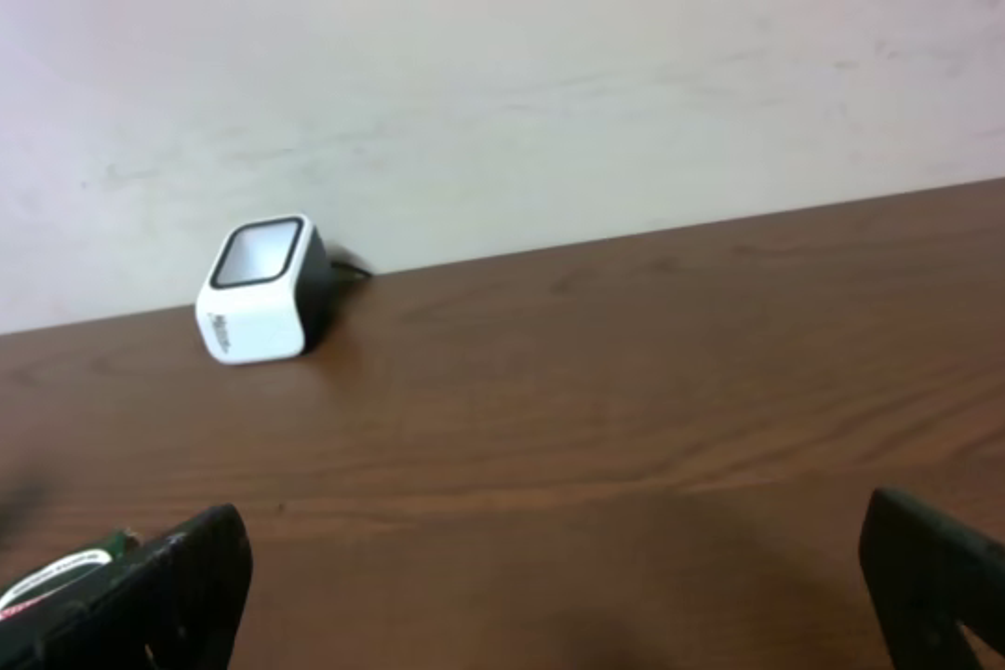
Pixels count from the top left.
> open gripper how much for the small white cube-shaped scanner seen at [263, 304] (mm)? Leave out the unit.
119
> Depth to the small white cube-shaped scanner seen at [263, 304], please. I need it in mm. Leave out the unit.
475
